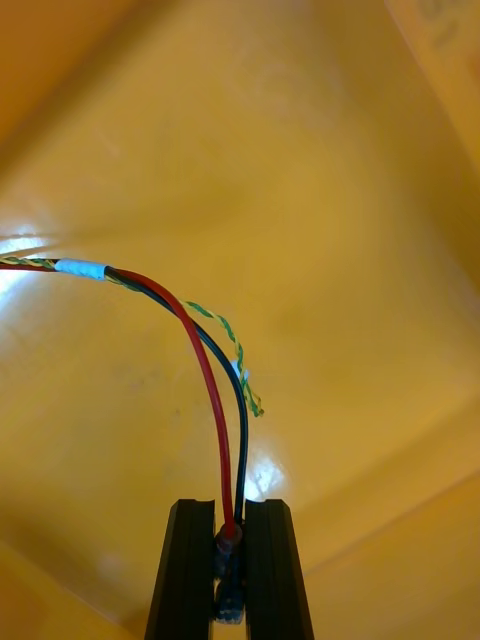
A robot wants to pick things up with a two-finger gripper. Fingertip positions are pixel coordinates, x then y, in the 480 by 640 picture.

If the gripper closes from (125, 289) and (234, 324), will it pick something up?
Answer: No

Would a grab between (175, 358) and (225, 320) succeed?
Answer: Yes

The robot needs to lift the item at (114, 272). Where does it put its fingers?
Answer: [[159, 334], [211, 285]]

